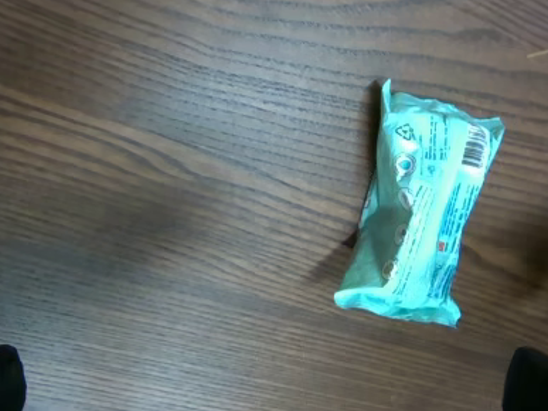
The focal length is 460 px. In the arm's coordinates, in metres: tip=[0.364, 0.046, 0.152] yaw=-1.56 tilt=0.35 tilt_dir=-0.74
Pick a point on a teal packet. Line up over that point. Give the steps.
Teal packet: pixel (439, 143)
Spot straight below the gripper: (183, 213)
Offset right in the picture ≈ 0.130 m
Offset up in the picture ≈ 0.039 m
Picture right, in the arm's axes = (cos(yaw), sin(yaw)) = (cos(-1.56), sin(-1.56)) = (0.011, -1.000)
Picture up, in the arm's axes = (-sin(yaw), cos(yaw)) = (1.000, 0.011)
Move = offset right · picture right + offset up · picture up = 0.130 · (0.011, -1.000) + 0.039 · (1.000, 0.011) = (0.040, -0.130) m
New position = tip + move = (0.364, 0.046) + (0.040, -0.130) = (0.404, -0.084) m
Length of the move = √(0.040² + (-0.130)²) = 0.136 m
Already lined up (within 0.02 m)? 0.136 ≥ 0.02, so no
